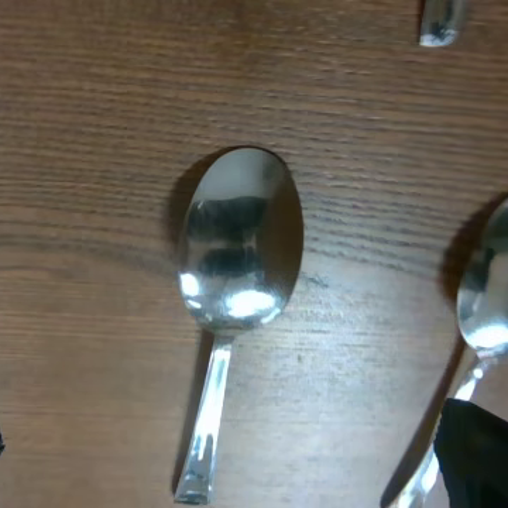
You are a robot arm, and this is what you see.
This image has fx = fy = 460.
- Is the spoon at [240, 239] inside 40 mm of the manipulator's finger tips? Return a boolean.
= False
